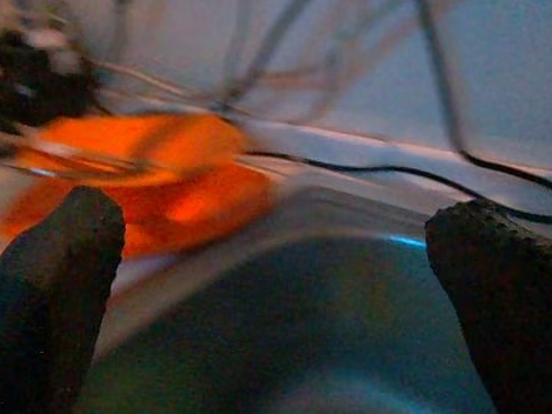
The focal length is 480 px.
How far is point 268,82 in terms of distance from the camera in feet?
1.669

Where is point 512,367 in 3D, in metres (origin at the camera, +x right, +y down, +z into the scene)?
(0.038, 0.026, 0.080)

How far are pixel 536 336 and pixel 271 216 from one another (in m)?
0.343

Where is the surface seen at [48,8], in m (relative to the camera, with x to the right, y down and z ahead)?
(-0.370, -0.322, 0.727)

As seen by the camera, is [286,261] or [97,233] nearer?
[97,233]

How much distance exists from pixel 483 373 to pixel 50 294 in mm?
74

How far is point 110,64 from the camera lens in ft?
2.191

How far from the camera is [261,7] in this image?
477mm

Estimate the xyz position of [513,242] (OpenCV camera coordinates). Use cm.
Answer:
(3.9, 0.6, 8.1)

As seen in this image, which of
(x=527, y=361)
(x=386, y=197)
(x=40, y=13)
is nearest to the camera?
(x=527, y=361)

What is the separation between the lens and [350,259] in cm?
40.0

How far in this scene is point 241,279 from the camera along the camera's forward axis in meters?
0.362

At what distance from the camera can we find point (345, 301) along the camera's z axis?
1.343 feet

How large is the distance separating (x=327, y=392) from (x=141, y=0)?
50.5cm

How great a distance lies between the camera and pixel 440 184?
0.442m

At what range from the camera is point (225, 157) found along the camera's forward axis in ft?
1.236

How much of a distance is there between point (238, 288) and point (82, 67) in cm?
48.6

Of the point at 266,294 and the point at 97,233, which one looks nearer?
the point at 97,233

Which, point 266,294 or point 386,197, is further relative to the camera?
point 386,197

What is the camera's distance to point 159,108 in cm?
62.1

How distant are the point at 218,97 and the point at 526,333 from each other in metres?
0.515

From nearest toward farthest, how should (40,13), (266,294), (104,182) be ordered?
1. (104,182)
2. (266,294)
3. (40,13)

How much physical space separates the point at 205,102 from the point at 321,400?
35.4 cm
